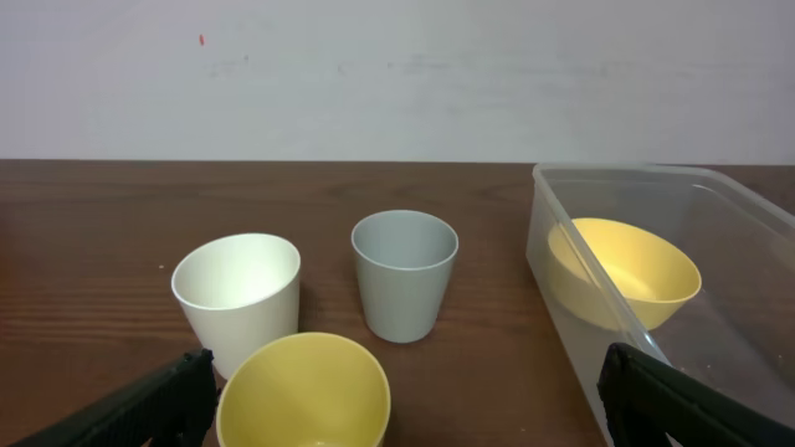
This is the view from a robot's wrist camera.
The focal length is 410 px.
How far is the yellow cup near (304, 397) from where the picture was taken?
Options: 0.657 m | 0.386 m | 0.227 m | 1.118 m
0.227 m
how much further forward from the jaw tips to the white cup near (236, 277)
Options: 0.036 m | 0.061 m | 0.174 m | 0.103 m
0.174 m
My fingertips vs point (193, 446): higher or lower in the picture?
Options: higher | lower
higher
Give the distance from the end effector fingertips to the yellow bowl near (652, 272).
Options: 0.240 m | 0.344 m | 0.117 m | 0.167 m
0.344 m
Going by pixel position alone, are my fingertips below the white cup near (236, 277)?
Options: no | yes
yes
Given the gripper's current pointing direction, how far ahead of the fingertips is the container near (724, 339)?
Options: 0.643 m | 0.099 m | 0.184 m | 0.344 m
0.184 m
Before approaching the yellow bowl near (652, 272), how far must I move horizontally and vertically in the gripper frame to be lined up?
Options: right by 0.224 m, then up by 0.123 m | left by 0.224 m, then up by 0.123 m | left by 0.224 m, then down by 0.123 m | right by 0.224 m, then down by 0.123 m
right by 0.224 m, then down by 0.123 m
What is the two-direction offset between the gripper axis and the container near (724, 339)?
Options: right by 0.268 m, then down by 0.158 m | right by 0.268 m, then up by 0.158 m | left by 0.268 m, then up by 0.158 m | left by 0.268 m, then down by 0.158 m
right by 0.268 m, then down by 0.158 m
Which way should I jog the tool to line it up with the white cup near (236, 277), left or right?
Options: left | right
left
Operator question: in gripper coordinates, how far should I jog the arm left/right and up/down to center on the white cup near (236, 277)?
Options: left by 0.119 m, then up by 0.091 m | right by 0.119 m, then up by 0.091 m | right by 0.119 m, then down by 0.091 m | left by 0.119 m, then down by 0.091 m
left by 0.119 m, then down by 0.091 m
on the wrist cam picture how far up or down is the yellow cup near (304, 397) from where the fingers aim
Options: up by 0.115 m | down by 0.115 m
down by 0.115 m
